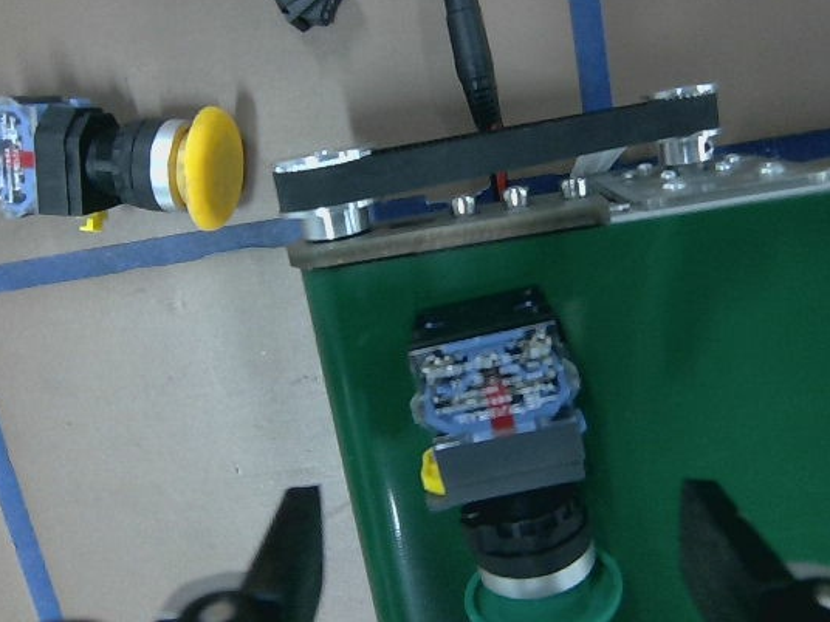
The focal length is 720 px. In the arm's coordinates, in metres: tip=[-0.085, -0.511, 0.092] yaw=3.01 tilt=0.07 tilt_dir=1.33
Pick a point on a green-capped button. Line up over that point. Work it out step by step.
Green-capped button: at (499, 444)
Spot straight below the gripper: (493, 486)
Error right in the image ≈ 0.002 m
Error up in the image ≈ 0.011 m
Image right, in the arm's axes = (cos(yaw), sin(yaw)) = (cos(3.01), sin(3.01)) = (-0.991, 0.131)
Image up, in the arm's axes = (-sin(yaw), cos(yaw)) = (-0.131, -0.991)
Move = error right × image right + error up × image up = 0.002 × (-0.991, 0.131) + 0.011 × (-0.131, -0.991) = (-0.003, -0.011) m
Goal = tip + move = (-0.085, -0.511) + (-0.003, -0.011) = (-0.088, -0.522) m
Distance to move = √((-0.003)² + (-0.011)²) = 0.011 m
Lined up before moving (within 0.02 m)? 0.011 < 0.02, so yes
